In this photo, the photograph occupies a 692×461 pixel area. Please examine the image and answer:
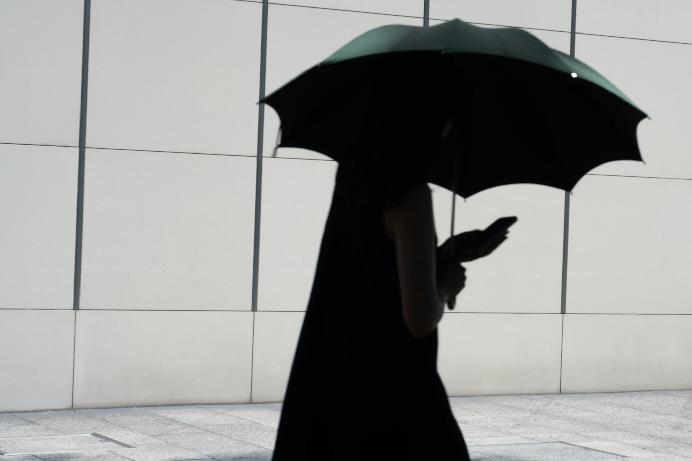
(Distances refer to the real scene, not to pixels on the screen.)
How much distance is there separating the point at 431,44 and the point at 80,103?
7.08 metres

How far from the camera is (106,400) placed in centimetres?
984

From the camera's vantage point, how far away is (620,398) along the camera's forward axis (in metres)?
11.0

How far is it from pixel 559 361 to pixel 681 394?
1235 mm

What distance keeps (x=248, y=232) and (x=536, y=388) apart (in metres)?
2.92

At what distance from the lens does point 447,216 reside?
10.8 metres

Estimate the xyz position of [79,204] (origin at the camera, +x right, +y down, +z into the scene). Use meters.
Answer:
(-2.00, -0.19, 9.77)

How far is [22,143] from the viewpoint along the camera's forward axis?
379 inches

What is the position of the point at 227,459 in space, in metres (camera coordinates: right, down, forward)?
(-0.71, 1.38, 7.74)

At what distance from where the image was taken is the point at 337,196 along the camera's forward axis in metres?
3.03

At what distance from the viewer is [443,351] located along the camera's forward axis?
10673 millimetres

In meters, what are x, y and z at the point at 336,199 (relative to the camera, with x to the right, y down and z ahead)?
(-0.02, -0.07, 3.02)

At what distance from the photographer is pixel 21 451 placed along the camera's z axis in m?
7.99

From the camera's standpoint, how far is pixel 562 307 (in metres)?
11.1

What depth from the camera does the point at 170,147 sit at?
32.7 feet
